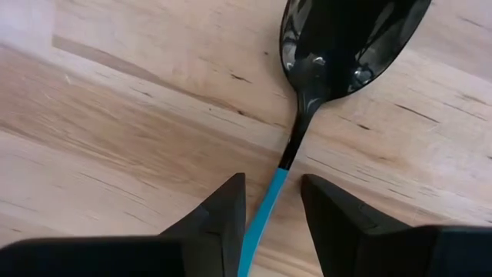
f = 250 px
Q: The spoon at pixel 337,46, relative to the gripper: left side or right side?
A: Right
